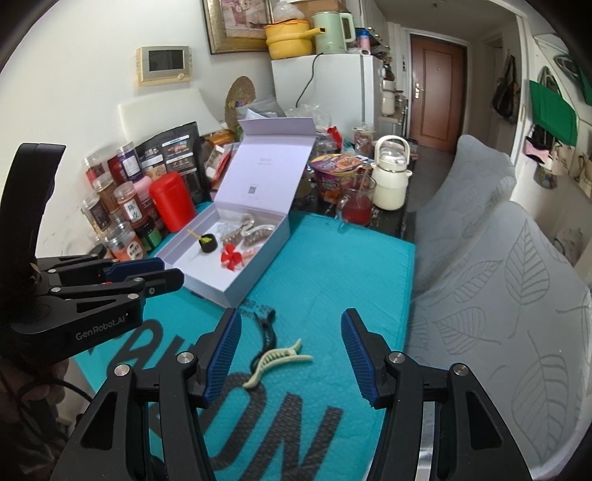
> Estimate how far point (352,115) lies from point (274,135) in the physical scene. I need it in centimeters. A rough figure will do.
Around 59 centimeters, point to point.
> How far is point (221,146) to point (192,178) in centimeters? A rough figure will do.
About 20 centimeters, straight-line.
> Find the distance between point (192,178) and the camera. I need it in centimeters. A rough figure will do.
Around 60 centimeters.
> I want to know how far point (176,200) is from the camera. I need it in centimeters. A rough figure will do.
It's 54 centimeters away.
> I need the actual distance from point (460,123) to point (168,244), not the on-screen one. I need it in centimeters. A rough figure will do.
Estimated: 410 centimeters.
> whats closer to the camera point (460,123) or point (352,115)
It's point (352,115).
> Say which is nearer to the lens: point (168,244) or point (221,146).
Closer: point (168,244)
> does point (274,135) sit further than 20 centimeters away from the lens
Yes
